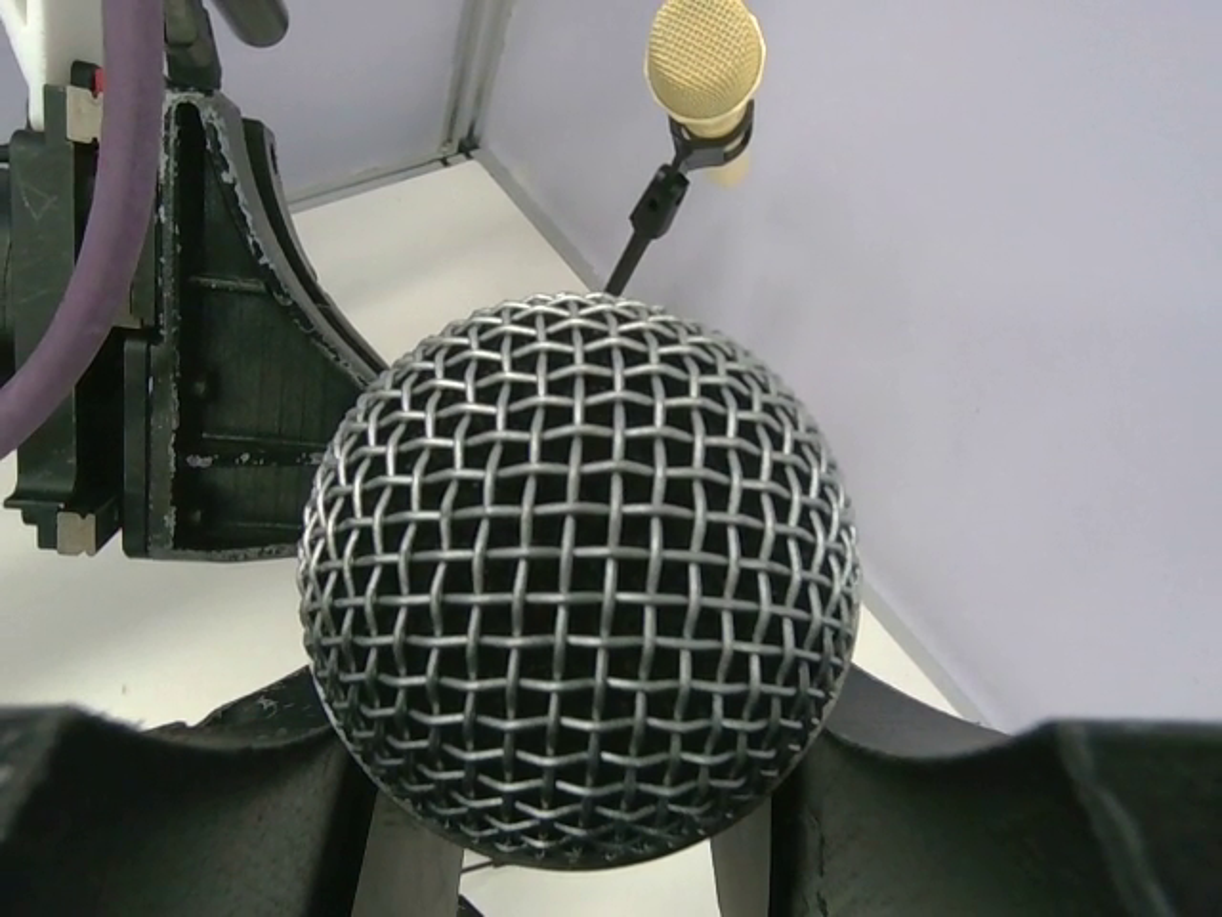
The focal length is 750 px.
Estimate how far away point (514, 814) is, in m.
0.07
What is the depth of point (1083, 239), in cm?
44.4
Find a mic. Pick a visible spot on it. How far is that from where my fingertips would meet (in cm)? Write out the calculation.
Where the fingertips would meet: pixel (592, 566), depth ≈ 14.9 cm
Mic: pixel (579, 572), depth ≈ 6.5 cm
Ahead = object depth − fingertip depth = 6.5 − 14.9 = -8.4 cm
Right of the fingertips ≈ 0.1 cm
Down from the fingertips ≈ -1.1 cm
Total distance = √(ahead² + right² + down²) = √((-8.4)² + 0.1² + (-1.1)²) = 8.5 cm
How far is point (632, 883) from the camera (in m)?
0.48
